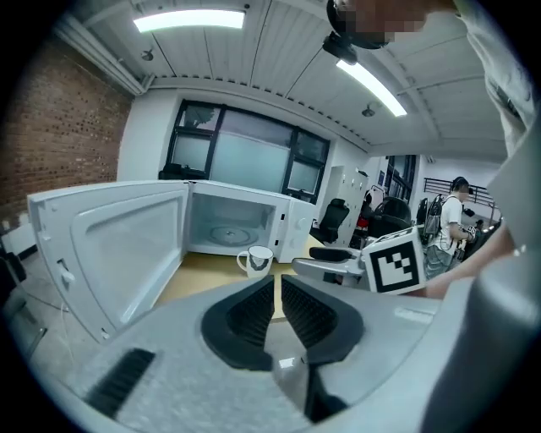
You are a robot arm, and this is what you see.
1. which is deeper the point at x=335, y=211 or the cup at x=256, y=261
point at x=335, y=211
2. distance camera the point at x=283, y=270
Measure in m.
0.45
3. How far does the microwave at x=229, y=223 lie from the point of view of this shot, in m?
0.65
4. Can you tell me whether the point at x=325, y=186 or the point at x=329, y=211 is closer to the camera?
point at x=329, y=211
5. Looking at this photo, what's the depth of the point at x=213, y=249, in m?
0.41
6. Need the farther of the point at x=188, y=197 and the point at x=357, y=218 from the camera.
point at x=357, y=218
